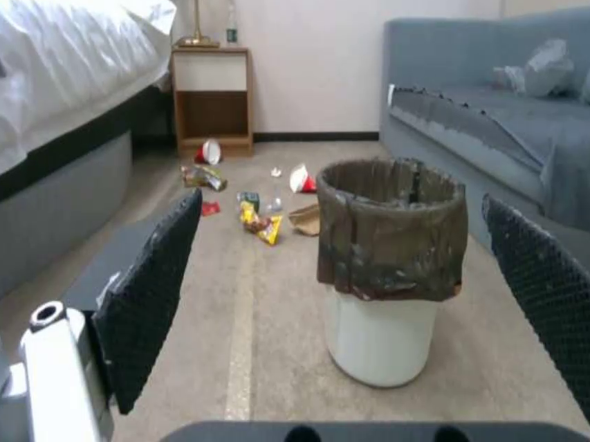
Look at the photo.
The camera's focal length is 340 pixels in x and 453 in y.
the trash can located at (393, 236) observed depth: 48.9 cm.
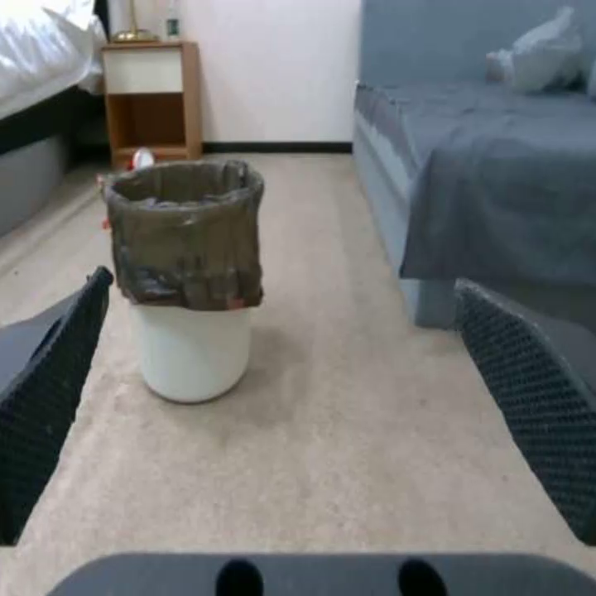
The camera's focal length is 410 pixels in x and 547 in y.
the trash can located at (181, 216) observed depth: 54.9 cm.
